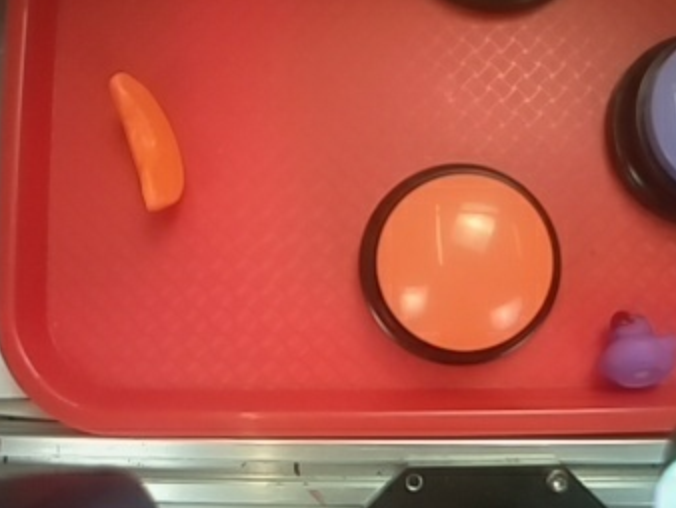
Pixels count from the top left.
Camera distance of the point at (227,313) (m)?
0.300

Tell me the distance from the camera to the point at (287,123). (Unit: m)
0.307

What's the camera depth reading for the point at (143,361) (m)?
0.301

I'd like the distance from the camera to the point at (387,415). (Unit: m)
0.281

